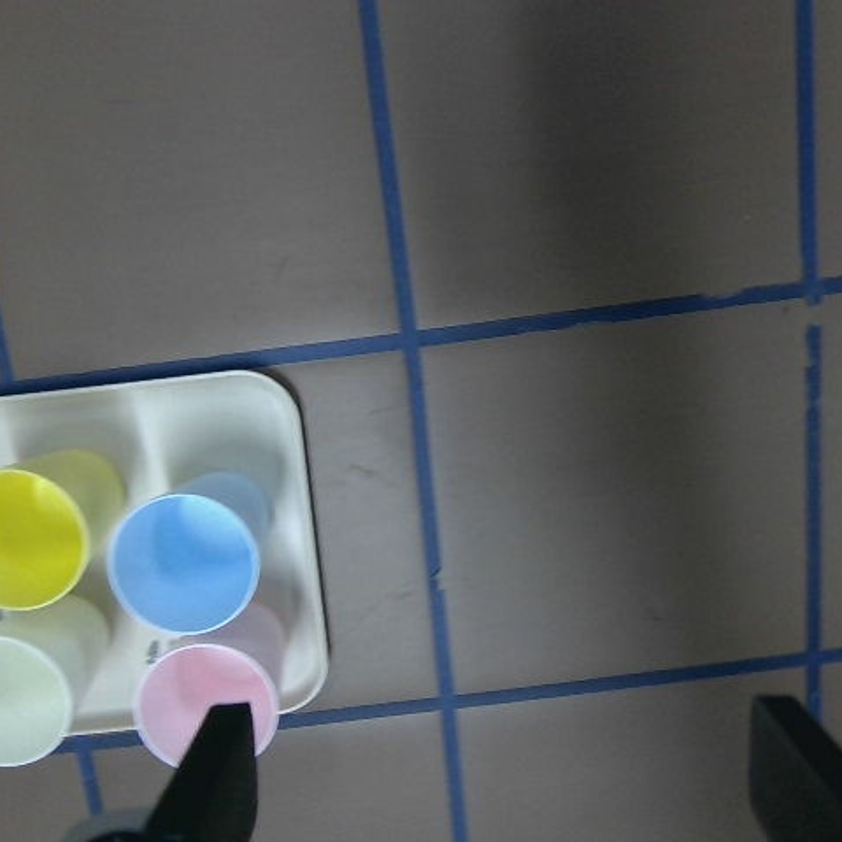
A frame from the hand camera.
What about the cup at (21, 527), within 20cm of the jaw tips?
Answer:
Nope.
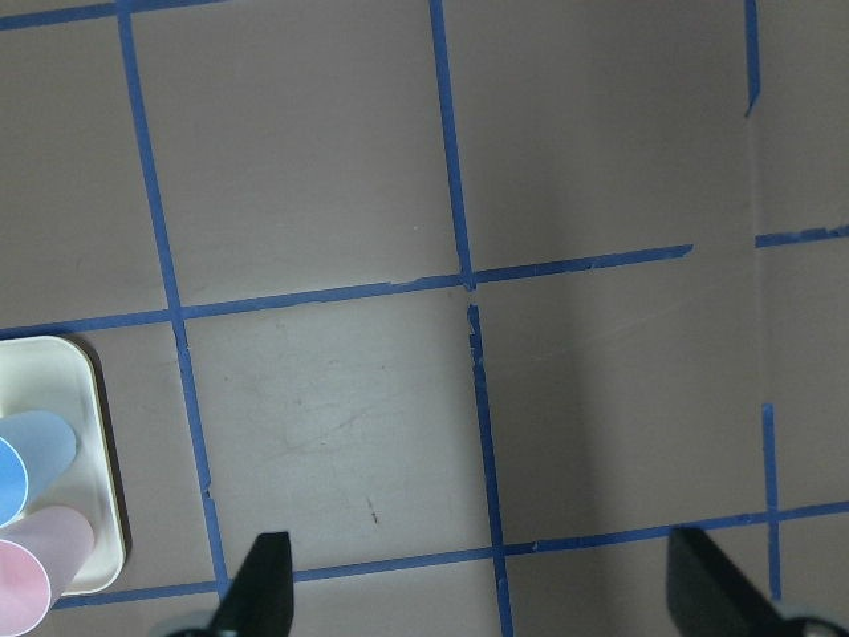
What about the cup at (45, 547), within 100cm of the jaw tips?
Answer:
Yep.
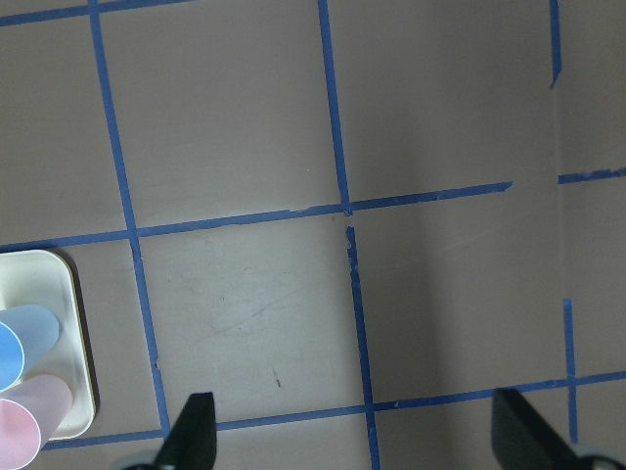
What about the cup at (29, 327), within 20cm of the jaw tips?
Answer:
Nope.
